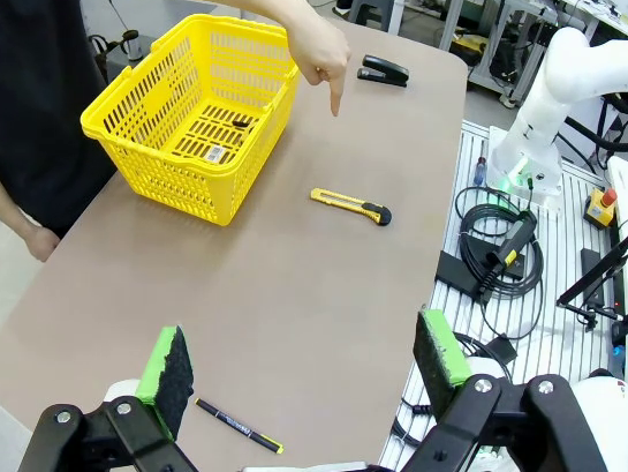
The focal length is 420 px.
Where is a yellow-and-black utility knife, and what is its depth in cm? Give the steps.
Position in the image: (377, 212)
Edge pixels: (312, 189), (391, 219)
Size in pixels = sqrt((391 - 312)^2 + (219 - 189)^2) = 85 px
Actual size ≈ 14.6 cm
Depth = focal length * actual size / size in pixels = 420 * 14.6 / 85 = 72.1 cm
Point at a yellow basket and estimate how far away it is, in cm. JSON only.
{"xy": [190, 122], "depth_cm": 81.6}
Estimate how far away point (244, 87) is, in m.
0.809
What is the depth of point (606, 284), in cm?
75.5
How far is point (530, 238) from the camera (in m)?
0.839
